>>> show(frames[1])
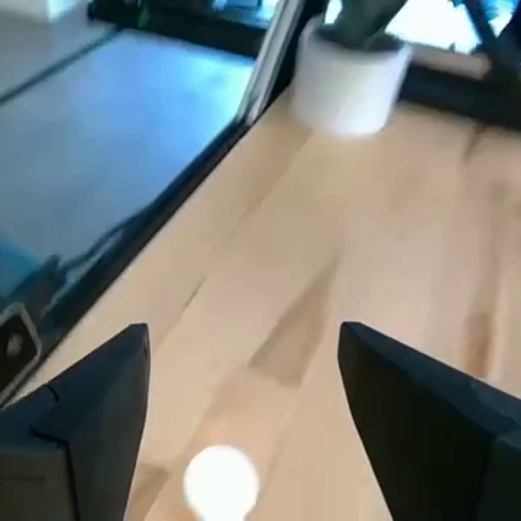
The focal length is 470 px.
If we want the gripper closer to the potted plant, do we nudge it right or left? right
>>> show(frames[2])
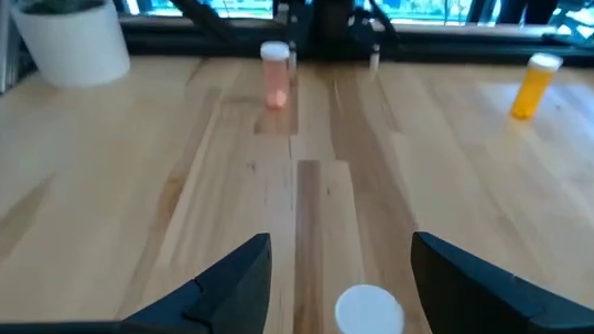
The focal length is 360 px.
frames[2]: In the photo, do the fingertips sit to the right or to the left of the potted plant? right
